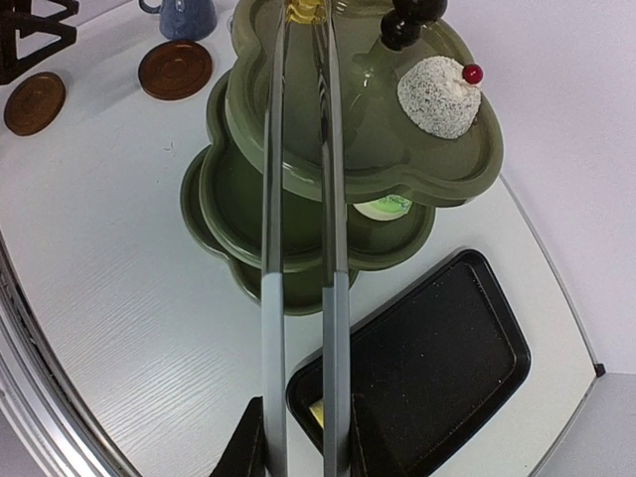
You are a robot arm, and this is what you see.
how much farther pixel 74,319 is than the cherry seen at 472,75 = 163 mm
depth of pixel 218,77 = 448 mm
depth of pixel 293,112 = 175 mm
pixel 508,335 depth value = 466 mm
sensor-to-pixel 412,345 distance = 431 mm
pixel 257,442 camera range = 67 mm
pixel 96,297 range from camera = 352 mm
